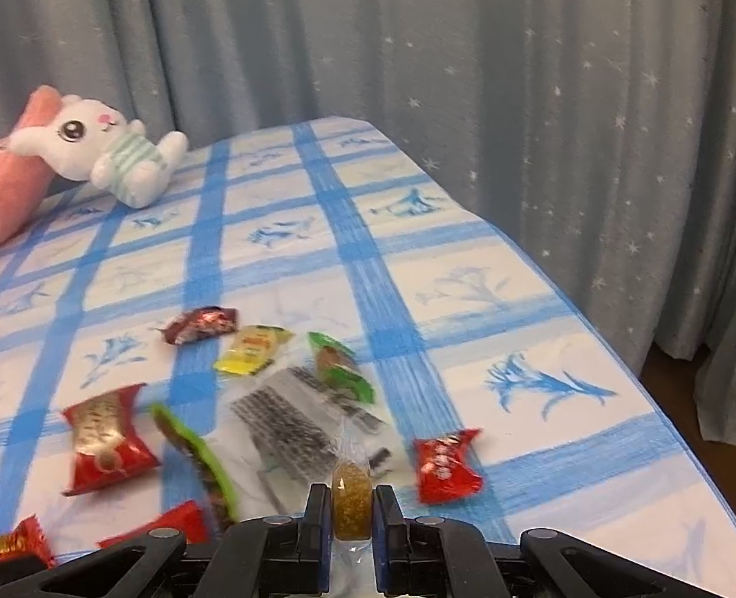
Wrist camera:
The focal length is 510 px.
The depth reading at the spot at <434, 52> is 77.5cm.
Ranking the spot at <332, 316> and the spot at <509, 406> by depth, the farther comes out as the spot at <332, 316>.
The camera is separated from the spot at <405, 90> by 81.7cm.
